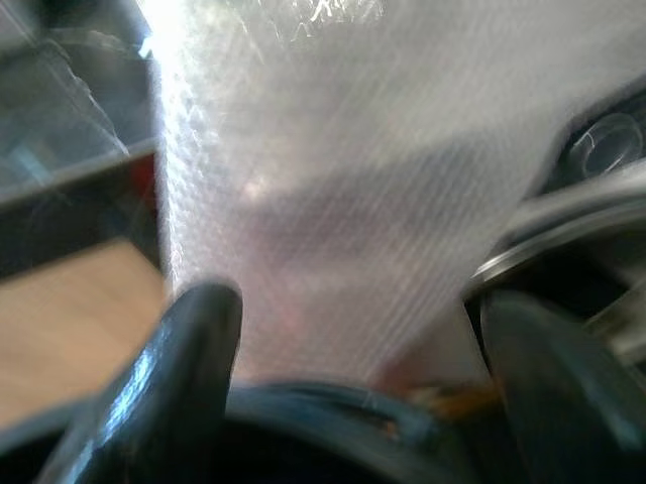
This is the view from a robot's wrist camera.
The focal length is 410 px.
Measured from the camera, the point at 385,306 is 21.4 cm away.
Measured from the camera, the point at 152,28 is 13.7 cm away.
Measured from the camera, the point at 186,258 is 19.1 cm away.
